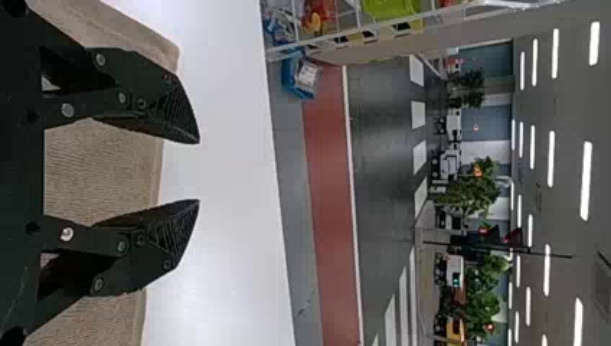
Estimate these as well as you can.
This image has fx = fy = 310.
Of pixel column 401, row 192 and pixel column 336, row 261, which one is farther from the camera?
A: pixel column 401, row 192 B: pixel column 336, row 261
A

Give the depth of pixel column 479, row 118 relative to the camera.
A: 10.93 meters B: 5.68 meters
A

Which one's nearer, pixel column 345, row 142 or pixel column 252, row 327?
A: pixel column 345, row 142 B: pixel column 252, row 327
B

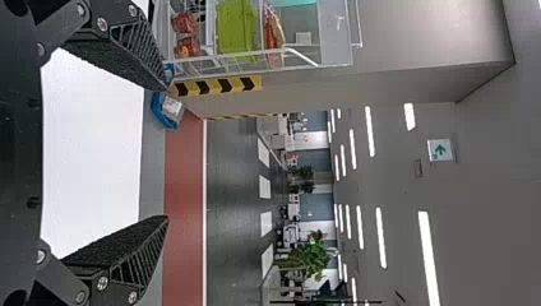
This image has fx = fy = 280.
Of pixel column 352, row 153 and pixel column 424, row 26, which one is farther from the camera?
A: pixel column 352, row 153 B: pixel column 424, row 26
A

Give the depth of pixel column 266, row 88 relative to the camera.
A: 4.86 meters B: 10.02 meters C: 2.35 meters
C

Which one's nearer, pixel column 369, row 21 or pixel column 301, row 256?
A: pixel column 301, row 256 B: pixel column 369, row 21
B

